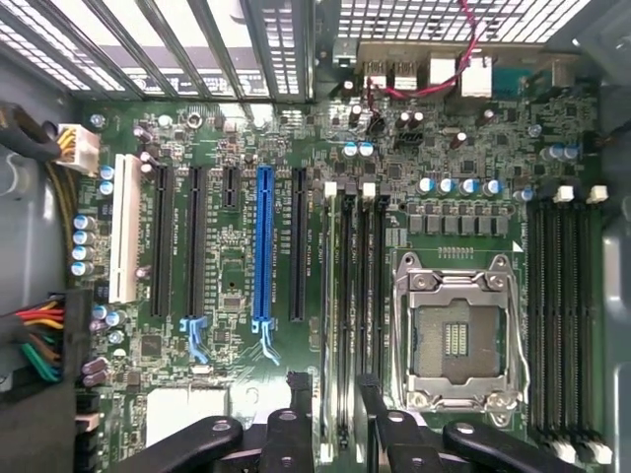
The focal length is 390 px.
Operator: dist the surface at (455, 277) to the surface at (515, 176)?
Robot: 2.9 in
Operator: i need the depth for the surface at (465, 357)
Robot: 9.1 in
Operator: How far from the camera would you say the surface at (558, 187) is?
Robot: 9.3 in
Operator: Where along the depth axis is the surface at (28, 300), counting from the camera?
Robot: 8.1 in
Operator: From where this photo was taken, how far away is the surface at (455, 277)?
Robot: 9.2 in
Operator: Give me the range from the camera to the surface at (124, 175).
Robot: 8.9 in
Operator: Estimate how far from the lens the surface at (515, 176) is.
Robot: 9.4 in
